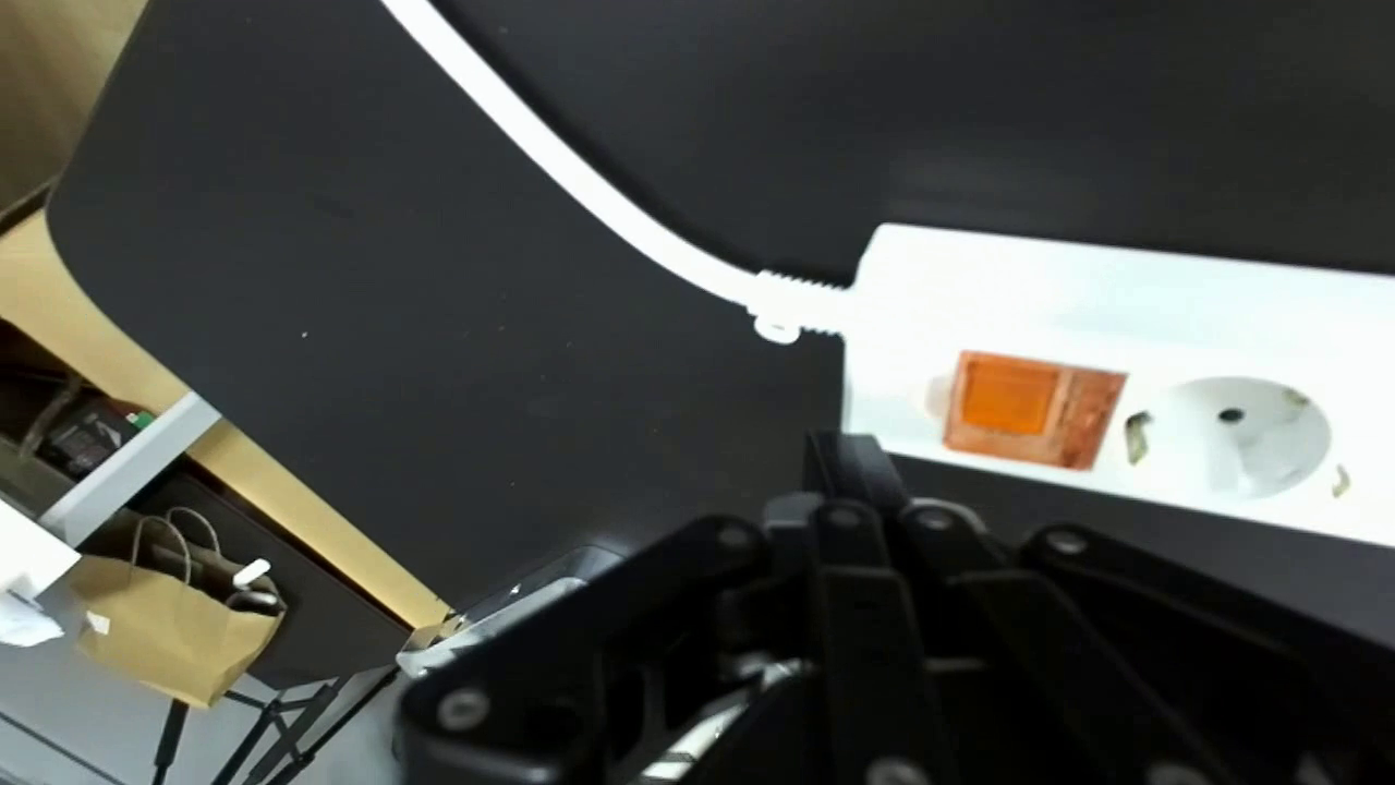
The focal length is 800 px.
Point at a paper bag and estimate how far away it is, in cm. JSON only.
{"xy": [161, 633], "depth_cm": 116.1}
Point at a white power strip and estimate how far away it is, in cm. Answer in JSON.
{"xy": [1247, 341], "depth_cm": 16.9}
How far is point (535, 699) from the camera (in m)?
0.087
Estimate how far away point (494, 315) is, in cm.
28.7
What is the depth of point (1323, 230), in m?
0.181
